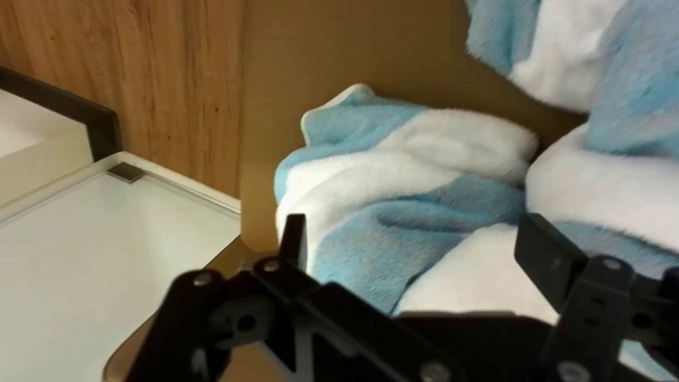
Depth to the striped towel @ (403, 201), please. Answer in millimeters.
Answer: 274 mm
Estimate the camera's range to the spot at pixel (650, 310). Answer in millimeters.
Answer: 112 mm
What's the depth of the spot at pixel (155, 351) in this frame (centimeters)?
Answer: 8.2 cm
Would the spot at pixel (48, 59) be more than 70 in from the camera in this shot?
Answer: No
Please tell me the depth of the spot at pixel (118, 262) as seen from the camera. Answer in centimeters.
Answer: 103.3 cm
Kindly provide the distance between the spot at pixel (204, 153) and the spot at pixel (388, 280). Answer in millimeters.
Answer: 1061 mm
